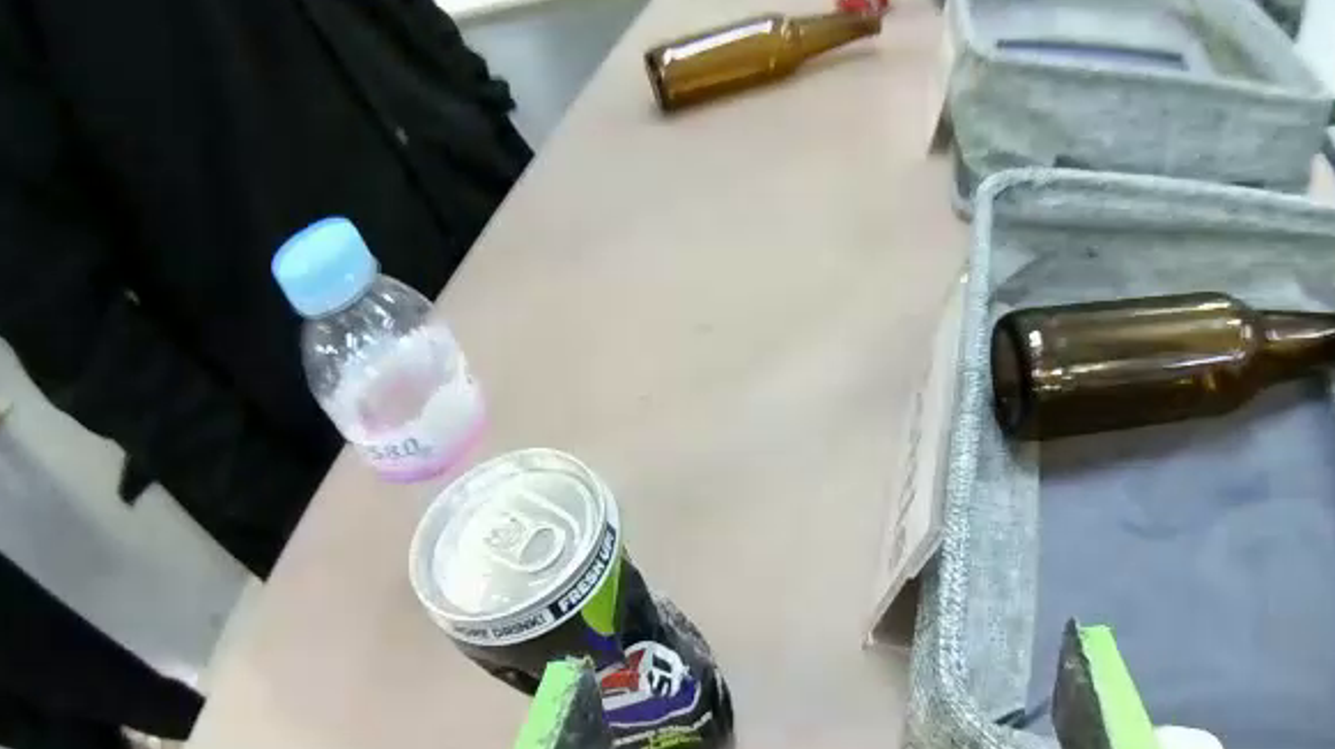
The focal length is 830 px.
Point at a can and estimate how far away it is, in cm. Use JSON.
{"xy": [525, 573], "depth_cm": 19.6}
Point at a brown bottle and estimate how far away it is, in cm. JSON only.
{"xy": [1163, 359], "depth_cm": 29.7}
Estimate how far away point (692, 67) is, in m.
0.594
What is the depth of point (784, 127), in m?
0.562
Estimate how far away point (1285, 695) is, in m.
0.230
